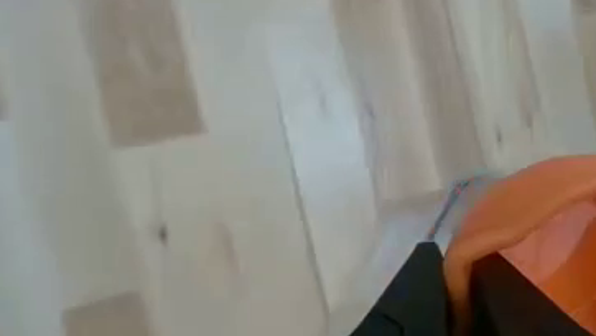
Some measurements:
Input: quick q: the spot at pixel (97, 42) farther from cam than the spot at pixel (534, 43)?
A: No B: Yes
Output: A
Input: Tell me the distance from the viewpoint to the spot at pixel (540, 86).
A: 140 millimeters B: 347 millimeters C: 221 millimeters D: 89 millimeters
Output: B
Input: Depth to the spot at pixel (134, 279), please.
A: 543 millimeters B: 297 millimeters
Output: B
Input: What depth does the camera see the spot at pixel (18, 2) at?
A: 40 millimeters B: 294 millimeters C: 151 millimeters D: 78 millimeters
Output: B
